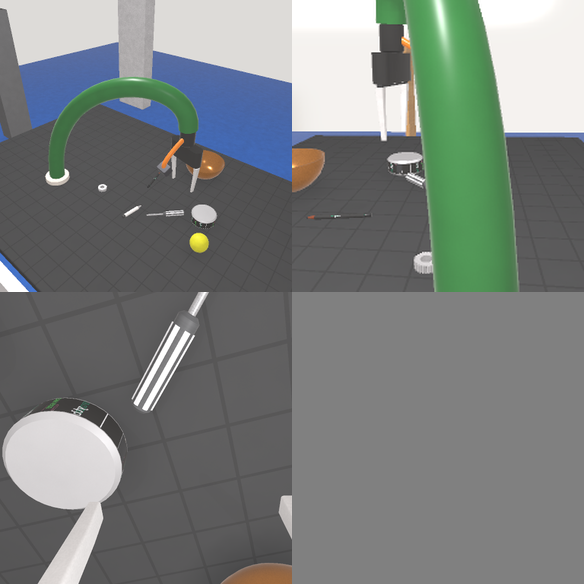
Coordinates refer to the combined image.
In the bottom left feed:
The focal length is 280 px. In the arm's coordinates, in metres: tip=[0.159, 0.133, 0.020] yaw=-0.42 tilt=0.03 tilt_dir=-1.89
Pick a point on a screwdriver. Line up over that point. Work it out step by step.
Screwdriver: at (167, 357)
Where the gripper would land: (184, 415)
Offset right in the picture ~ -0.010 m
Offset up in the picture ~ 0.049 m
Picture right, in the arm's axes = (cos(yaw), sin(yaw)) = (cos(-0.42), sin(-0.42)) = (0.913, -0.408)
Picture up, in the arm's axes = (-sin(yaw), cos(yaw)) = (0.408, 0.913)
Move = offset right * picture right + offset up * picture up = -0.010 * (0.913, -0.408) + 0.049 * (0.408, 0.913) = (0.011, 0.049) m
New position = tip + move = (0.159, 0.133) + (0.011, 0.049) = (0.170, 0.182) m
Distance to move = sqrt(0.011**2 + 0.049**2) = 0.050 m
Lined up already (within 0.02 m)? 0.050 >= 0.02, so no
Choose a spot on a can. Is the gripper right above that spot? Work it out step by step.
Can: at (66, 453)
Where the gripper would land: (184, 415)
Offset right in the picture ~ -0.084 m
Offset up in the picture ~ -0.012 m
Picture right, in the arm's axes = (cos(yaw), sin(yaw)) = (cos(-0.42), sin(-0.42)) = (0.913, -0.408)
Picture up, in the arm's axes = (-sin(yaw), cos(yaw)) = (0.408, 0.913)
Move = offset right * picture right + offset up * picture up = -0.084 * (0.913, -0.408) + (-0.012) * (0.408, 0.913) = (-0.082, 0.023) m
New position = tip + move = (0.159, 0.133) + (-0.082, 0.023) = (0.077, 0.156) m
Distance to move = sqrt((-0.082)**2 + 0.023**2) = 0.085 m
Lined up (within 0.02 m)? 0.085 >= 0.02, so no
